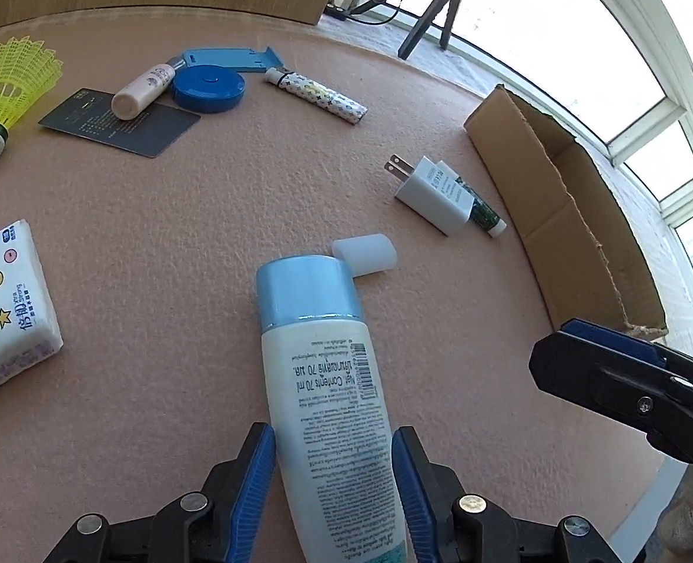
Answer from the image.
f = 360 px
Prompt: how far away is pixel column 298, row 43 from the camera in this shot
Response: 0.307 m

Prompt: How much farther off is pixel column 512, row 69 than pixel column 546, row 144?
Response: 0.240 m

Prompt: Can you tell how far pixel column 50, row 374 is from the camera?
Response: 0.104 m

